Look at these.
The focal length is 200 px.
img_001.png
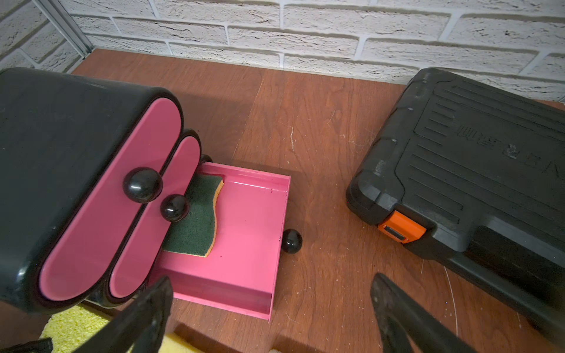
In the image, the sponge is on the left.
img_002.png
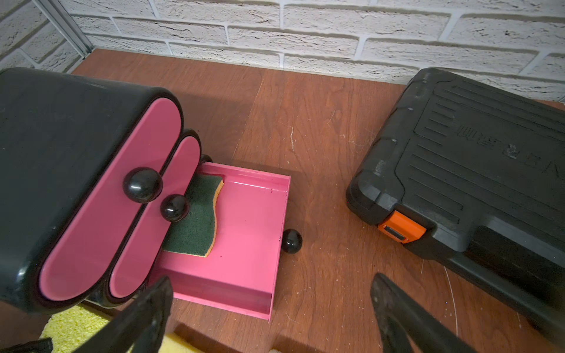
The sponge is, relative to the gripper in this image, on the left.
